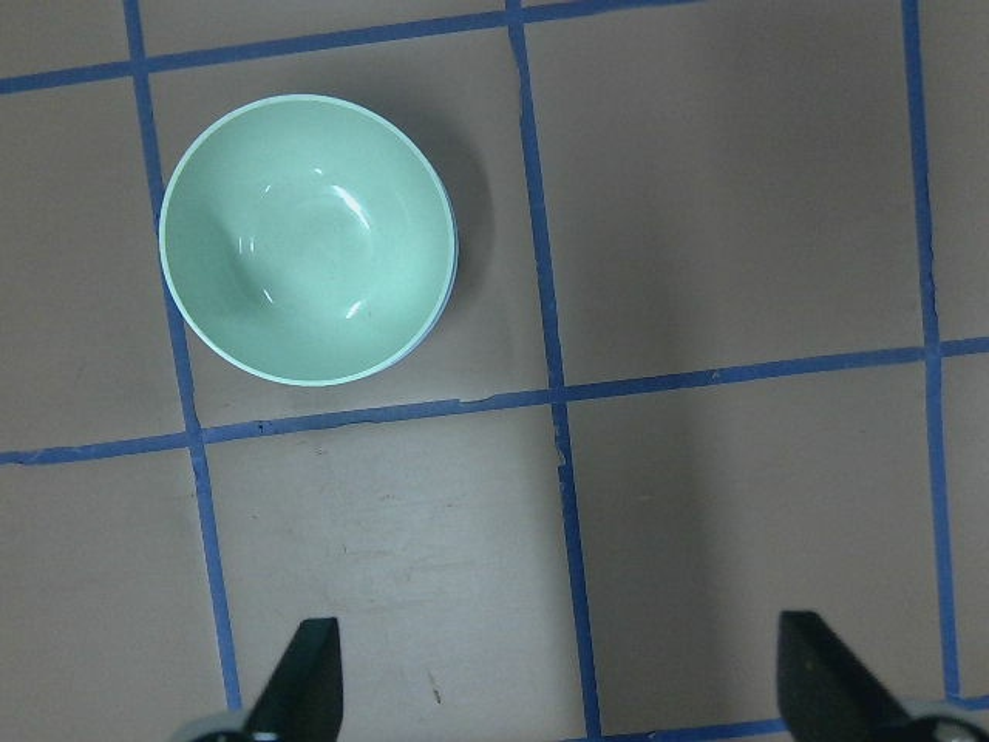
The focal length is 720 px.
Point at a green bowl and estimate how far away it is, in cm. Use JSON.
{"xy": [302, 238], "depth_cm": 44.5}
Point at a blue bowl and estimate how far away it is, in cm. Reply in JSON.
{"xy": [444, 285], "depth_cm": 38.7}
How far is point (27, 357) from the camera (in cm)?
47.3
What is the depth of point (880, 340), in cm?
45.7
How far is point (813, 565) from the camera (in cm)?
47.0
